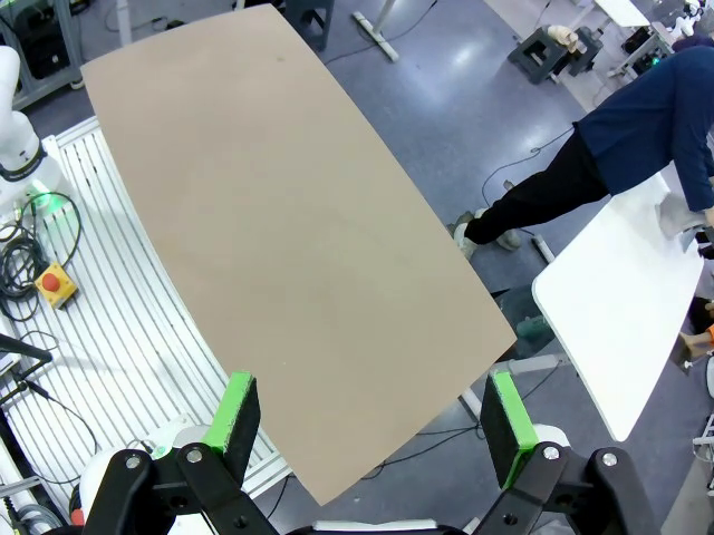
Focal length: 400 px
Q: distance between the spot at <649, 62> and the spot at <465, 460>, in feet?
17.8 ft
Compared with the spot at <465, 460>, is the spot at <119, 319> farther from the camera?
no
Which is closer to the camera if you compare the spot at <351, 38> and the spot at <106, 110>?
the spot at <106, 110>
quick q: the spot at <517, 323> under 10 ft from the cam?
yes
Measure the spot at <517, 323> to the spot at <445, 40>, straight line. Report lengths in feet.
7.3 ft
please estimate depth for the spot at <649, 62>
Report lengths in feet.
12.5 ft
